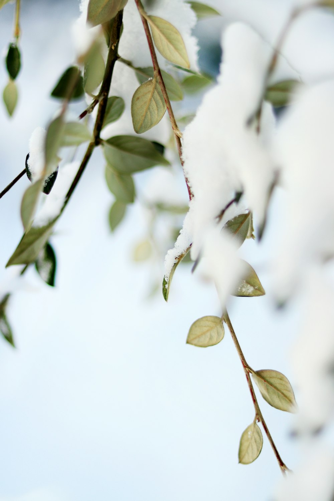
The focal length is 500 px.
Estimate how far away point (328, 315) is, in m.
0.14
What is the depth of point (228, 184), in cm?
17.7
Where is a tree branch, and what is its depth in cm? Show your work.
Position in the image: (252, 392)
Opposite edges: (225, 310), (284, 474)
Size in the image = √((284 − 225)² + (474 − 310)²) = 174 px
Actual size ≈ 7.1 cm
Distance from the camera = focal length × actual size / size in the image = 500 × 7.1 / 174 = 20.4 cm
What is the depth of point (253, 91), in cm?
15.6
